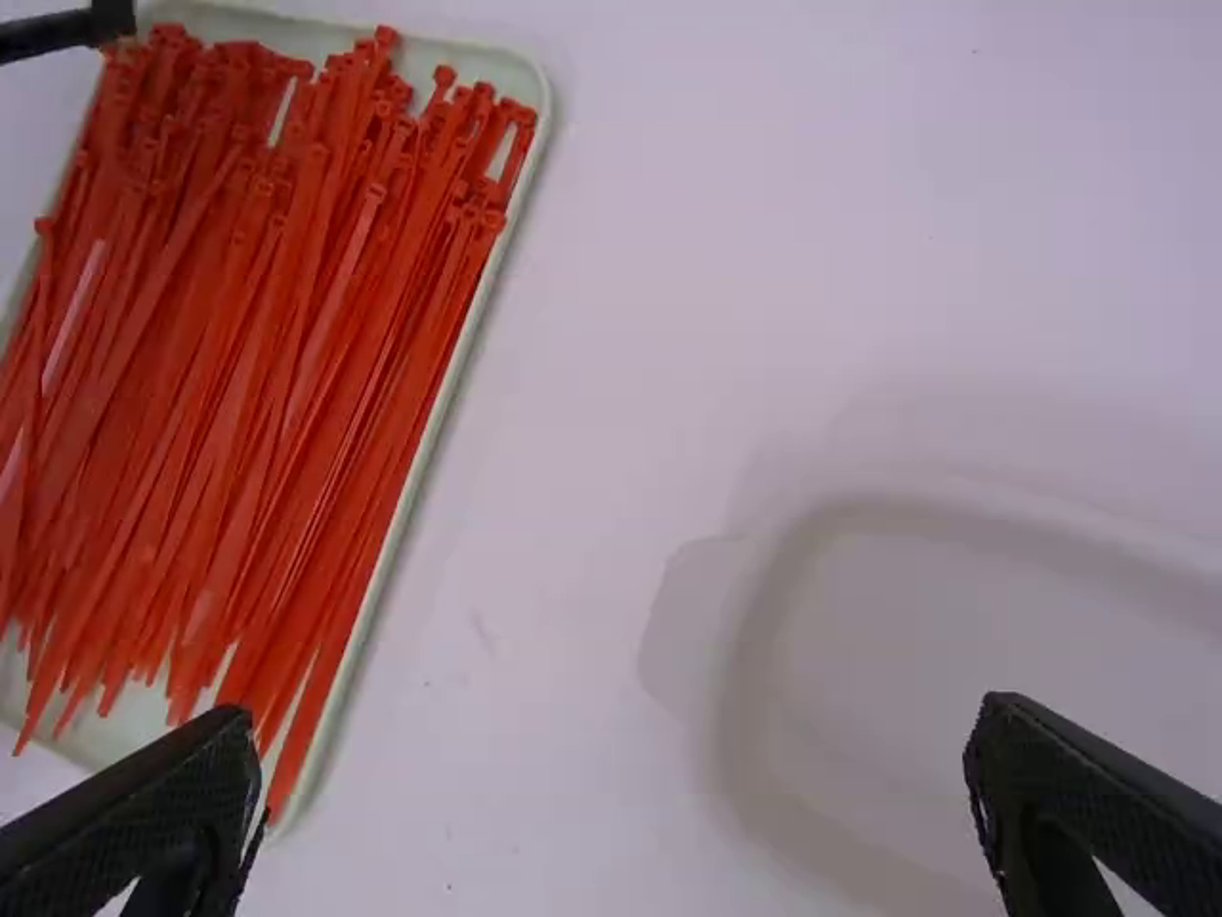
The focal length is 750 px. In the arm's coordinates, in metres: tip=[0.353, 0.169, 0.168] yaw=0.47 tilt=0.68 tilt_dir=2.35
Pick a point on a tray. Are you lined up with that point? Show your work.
Tray: pixel (90, 744)
Spot straight below the gripper: (737, 658)
Error right in the picture ≈ -0.308 m
Error up in the picture ≈ -0.045 m
Picture right, in the arm's axes = (cos(yaw), sin(yaw)) = (cos(0.47), sin(0.47)) = (0.892, 0.453)
Picture up, in the arm's axes = (-sin(yaw), cos(yaw)) = (-0.453, 0.892)
Move = error right · picture right + error up · picture up = -0.308 · (0.892, 0.453) + (-0.045) · (-0.453, 0.892) = (-0.254, -0.180) m
Goal = tip + move = (0.353, 0.169) + (-0.254, -0.180) = (0.099, -0.011) m
Length of the move = √((-0.254)² + (-0.180)²) = 0.311 m
Lined up (within 0.02 m)? 0.311 ≥ 0.02, so no
